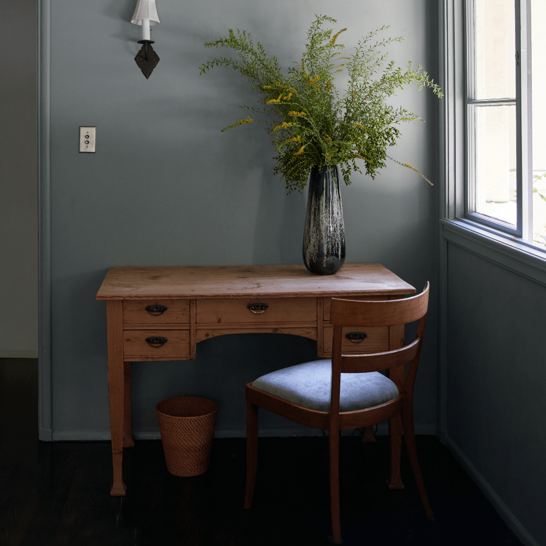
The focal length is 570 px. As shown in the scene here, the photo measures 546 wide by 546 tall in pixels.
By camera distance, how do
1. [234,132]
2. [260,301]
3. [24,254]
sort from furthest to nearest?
[24,254]
[234,132]
[260,301]

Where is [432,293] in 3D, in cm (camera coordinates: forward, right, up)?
(263, 74, -10)

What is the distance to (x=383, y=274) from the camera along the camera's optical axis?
2377 millimetres

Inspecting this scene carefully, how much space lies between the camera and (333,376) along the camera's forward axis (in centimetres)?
179

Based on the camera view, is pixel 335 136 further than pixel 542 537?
Yes

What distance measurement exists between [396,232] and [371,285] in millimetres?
541

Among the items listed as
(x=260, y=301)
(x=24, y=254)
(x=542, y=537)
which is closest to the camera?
(x=542, y=537)

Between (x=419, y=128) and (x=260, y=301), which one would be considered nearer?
(x=260, y=301)

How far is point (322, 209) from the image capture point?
7.53 feet

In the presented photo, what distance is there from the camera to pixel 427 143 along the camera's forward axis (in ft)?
8.46

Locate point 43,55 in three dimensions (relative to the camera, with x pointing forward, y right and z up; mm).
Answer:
(2424, -977, 926)

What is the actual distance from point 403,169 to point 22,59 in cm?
245

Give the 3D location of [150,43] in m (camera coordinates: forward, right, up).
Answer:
(2.44, -0.53, 0.99)

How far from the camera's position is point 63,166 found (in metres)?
2.50

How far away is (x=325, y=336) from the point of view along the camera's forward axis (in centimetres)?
214

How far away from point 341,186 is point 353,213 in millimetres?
134

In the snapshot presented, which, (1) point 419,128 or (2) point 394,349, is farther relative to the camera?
(1) point 419,128

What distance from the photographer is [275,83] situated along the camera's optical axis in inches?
88.4

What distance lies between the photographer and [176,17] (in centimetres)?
246

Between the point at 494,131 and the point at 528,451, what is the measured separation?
3.87 ft

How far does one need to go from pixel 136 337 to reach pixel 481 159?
5.14 ft

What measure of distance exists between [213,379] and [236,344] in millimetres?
196

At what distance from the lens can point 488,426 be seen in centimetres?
213
